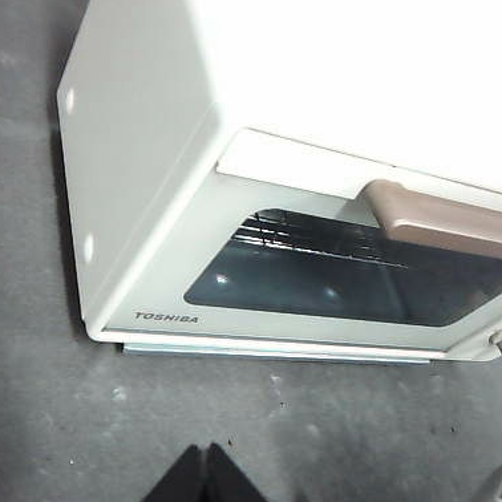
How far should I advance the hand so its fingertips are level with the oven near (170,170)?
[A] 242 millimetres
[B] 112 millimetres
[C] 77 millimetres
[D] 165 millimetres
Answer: [D]
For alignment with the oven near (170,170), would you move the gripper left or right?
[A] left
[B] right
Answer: [A]
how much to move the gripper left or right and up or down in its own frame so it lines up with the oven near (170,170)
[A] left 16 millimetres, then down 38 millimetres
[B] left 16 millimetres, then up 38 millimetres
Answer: [B]
